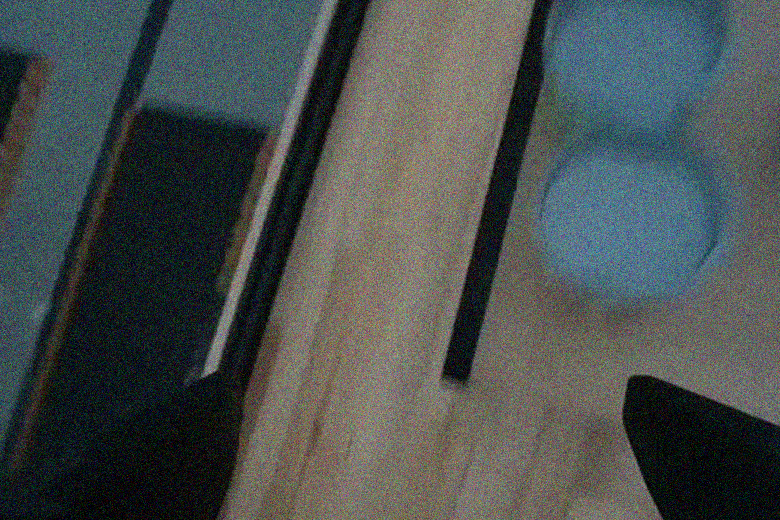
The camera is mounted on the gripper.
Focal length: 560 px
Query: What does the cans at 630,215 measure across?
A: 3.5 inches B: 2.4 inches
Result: B
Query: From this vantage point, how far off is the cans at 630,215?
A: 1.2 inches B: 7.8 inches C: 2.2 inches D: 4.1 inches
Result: B
